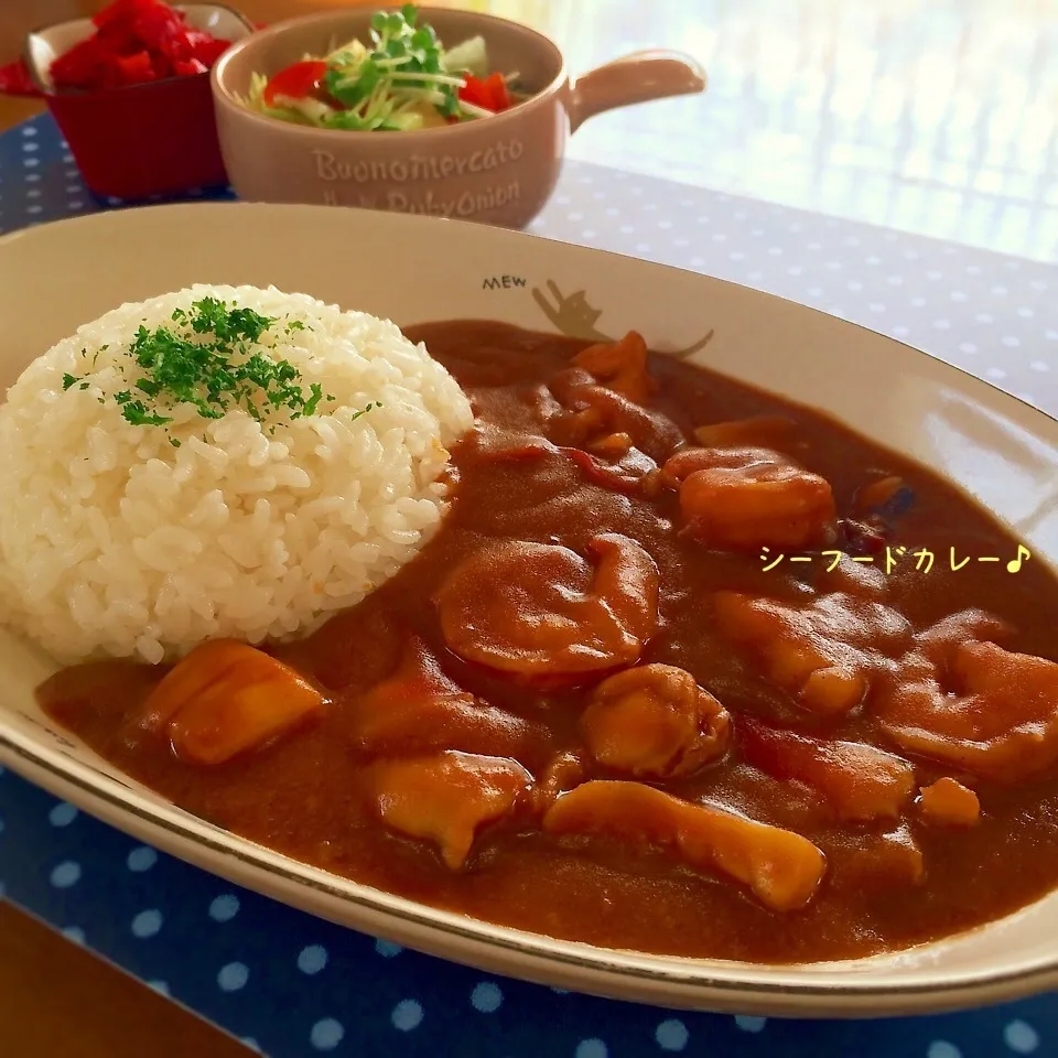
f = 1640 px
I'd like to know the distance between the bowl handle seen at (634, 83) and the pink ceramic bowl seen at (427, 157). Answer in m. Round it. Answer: 0.09 meters
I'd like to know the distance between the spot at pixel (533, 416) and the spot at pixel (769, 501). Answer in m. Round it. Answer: 0.09 meters
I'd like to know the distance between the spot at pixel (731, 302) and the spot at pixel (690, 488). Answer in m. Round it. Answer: 0.08 meters
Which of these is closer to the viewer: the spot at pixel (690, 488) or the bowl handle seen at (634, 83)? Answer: the spot at pixel (690, 488)
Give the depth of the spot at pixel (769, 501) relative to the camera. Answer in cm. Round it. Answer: 46 centimeters
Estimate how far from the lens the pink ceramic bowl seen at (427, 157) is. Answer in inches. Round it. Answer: 22 inches
